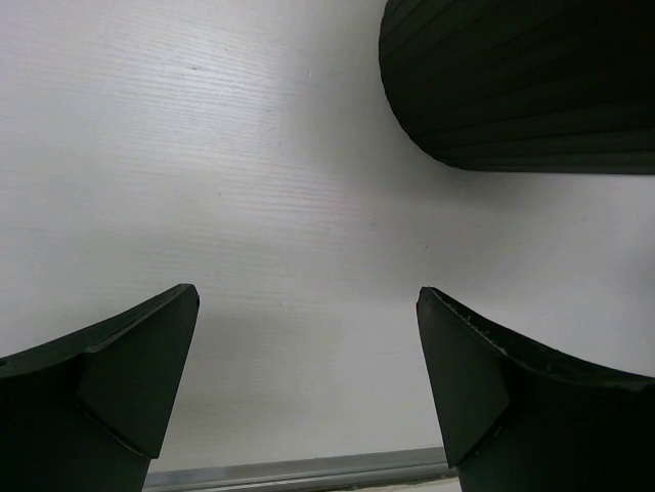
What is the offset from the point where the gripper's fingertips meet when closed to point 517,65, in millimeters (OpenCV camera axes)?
(96, -101, 32)

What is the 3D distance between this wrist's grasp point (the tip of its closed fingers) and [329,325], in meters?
0.179

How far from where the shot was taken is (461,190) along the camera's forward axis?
0.341 meters

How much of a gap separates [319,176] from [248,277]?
0.092 metres

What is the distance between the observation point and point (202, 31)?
0.875 ft

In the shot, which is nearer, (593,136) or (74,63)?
(593,136)

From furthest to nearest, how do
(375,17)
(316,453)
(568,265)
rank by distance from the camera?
(568,265) → (316,453) → (375,17)

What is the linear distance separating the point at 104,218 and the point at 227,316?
4.21 inches

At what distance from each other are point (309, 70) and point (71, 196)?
18.4 cm

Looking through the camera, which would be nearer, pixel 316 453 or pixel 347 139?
pixel 347 139

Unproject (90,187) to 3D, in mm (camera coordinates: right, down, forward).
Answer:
(-149, -41, 259)

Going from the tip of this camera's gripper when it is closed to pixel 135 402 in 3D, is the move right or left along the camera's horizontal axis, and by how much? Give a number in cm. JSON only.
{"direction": "left", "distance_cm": 4.2}

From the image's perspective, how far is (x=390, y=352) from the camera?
343 mm

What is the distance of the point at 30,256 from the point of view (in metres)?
0.254

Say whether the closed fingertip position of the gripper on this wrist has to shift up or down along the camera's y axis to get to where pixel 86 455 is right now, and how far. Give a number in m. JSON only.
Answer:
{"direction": "down", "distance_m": 0.025}

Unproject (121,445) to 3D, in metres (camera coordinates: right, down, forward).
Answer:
(-0.048, 0.047, 0.096)

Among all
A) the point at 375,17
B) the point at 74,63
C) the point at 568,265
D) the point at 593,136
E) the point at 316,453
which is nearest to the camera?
the point at 593,136

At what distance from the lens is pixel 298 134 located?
0.295 metres

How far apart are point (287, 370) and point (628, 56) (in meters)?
0.276

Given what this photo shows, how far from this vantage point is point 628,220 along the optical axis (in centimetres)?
40.4

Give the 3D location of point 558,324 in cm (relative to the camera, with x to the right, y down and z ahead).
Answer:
(23.7, 7.4, 39.5)

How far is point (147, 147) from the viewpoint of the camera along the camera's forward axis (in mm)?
266

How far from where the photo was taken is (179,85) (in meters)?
0.267

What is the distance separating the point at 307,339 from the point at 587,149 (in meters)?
0.223

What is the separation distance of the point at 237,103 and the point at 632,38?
220 millimetres

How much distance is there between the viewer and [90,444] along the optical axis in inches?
3.25

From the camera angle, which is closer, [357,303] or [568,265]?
[357,303]
